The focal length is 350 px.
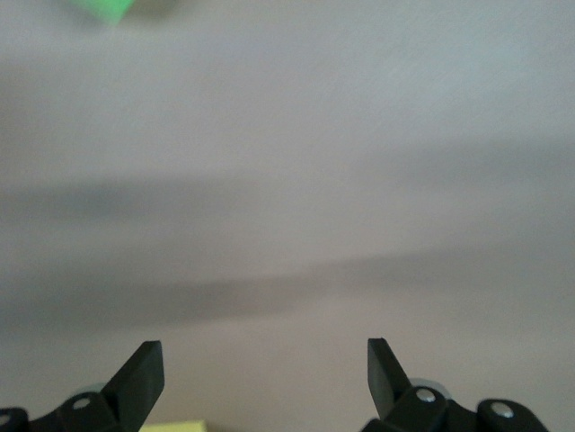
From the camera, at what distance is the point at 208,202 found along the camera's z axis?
0.264m

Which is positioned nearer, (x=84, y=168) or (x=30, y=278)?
(x=84, y=168)

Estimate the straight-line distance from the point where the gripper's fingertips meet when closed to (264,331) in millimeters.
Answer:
133

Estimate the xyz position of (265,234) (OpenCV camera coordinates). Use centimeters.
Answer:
(-1.9, 1.3, 27.0)

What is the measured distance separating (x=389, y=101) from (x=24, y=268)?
0.311 metres

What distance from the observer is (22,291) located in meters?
0.282

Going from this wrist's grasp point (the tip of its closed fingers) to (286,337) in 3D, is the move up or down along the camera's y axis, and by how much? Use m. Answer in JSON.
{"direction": "down", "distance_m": 0.041}

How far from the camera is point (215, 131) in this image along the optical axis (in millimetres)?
251

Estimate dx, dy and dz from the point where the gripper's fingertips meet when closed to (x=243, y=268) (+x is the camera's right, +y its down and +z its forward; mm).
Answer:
(-26, -19, 113)

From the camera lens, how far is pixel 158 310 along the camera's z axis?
0.286 metres

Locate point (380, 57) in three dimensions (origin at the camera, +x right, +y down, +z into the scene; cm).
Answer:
(6.3, -11.1, 23.9)

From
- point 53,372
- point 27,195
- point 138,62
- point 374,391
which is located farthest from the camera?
point 53,372

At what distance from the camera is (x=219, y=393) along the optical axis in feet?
1.004

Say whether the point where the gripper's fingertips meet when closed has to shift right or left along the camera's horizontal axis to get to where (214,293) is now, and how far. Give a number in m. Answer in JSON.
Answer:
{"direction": "left", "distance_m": 0.050}

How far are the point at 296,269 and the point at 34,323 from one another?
0.226 metres

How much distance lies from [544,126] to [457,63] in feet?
0.265

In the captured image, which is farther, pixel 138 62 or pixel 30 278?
pixel 30 278

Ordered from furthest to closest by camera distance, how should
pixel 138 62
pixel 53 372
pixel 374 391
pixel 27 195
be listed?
pixel 53 372 > pixel 27 195 > pixel 138 62 > pixel 374 391

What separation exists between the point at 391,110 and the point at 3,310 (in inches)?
13.73

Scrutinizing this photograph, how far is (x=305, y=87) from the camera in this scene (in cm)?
24.4

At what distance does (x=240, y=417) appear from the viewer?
0.312 meters

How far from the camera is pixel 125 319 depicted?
0.946ft

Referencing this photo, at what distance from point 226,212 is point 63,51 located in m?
0.157

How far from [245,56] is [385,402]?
0.725 feet

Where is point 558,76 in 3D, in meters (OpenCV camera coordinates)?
(0.189, -0.099, 0.243)

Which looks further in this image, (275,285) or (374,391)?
(275,285)

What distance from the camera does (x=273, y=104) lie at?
9.71 inches
